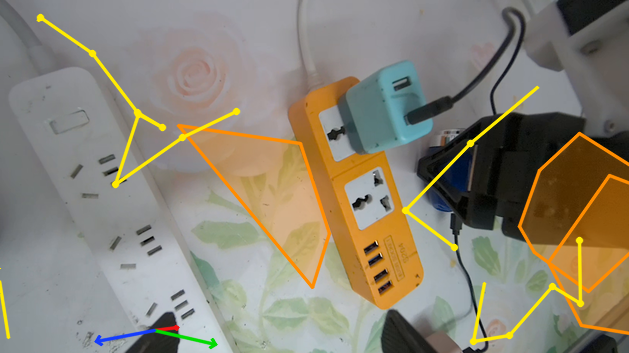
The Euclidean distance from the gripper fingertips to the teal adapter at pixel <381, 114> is 11.3 cm.
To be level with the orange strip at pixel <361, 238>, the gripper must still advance 8.6 cm.
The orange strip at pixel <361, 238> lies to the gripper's right.
